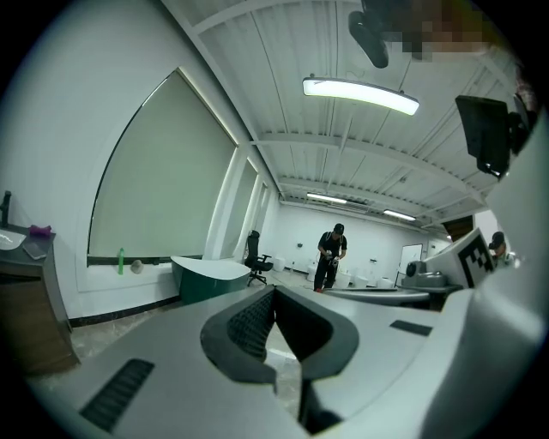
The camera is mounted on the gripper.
Which of point (289, 231) and point (243, 178) is at the greater distance from the camera?
point (289, 231)
How far does point (304, 136) lie from the point of view of this shot (meters)? Digits only.
1.94
Give the depth of point (232, 144) relative to the camera. [meters] Digits only.
2.03
For the log: distance between point (232, 144) and point (262, 184) (meters)? Digits only.
1.74
Which of point (172, 259) and point (262, 184) is at the greater distance from the camera?
point (262, 184)
I want to know how far point (172, 259) is from point (304, 136). [meters] Digits only.
2.54
How far into the scene is point (215, 249), counting from the camera (meters)? Digits only.
2.00
I'd like to know the distance between point (289, 231) and point (215, 249). [meters] Digits only.
3.31
